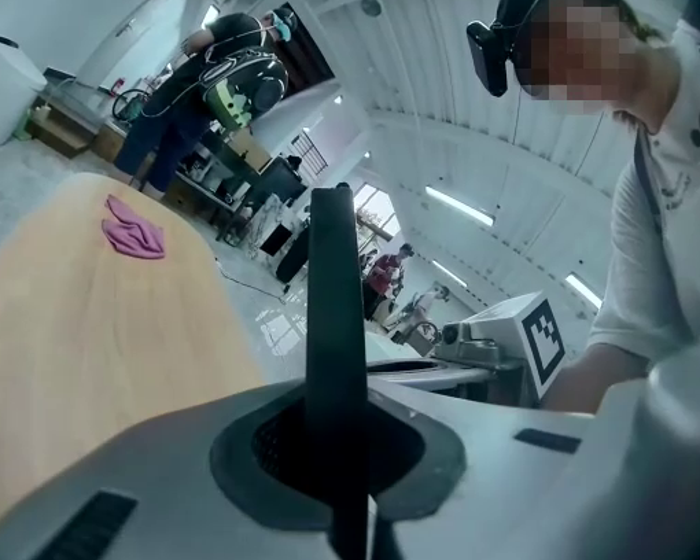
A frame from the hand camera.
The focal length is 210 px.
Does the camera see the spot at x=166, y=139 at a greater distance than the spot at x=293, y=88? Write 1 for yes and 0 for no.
0
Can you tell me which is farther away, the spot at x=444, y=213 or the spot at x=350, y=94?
The spot at x=444, y=213
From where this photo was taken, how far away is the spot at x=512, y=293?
4.23m
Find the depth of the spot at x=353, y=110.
2.51m
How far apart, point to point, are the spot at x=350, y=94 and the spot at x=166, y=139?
2.63m
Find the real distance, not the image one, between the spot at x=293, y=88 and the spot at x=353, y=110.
1.09m
